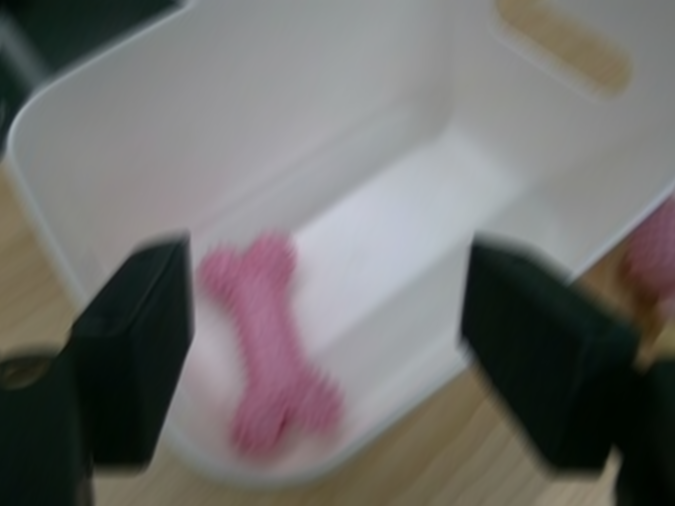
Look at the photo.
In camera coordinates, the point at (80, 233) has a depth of 21.8 cm.
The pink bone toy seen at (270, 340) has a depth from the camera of 26.4 cm.
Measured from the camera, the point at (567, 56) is 40.9 cm away.
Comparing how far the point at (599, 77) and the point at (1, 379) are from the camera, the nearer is the point at (1, 379).
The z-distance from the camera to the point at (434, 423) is 28.1 cm.
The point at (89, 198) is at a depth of 23.1 cm.
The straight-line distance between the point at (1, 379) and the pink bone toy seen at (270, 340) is 20.6 cm.
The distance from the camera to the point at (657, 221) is 29.2 cm.
